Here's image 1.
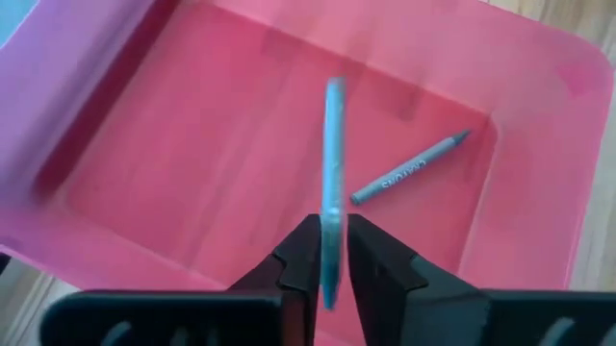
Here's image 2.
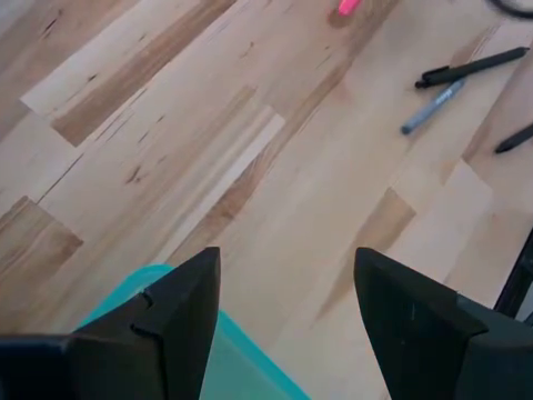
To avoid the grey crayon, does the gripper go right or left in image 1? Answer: left
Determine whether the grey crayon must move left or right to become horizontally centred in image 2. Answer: left
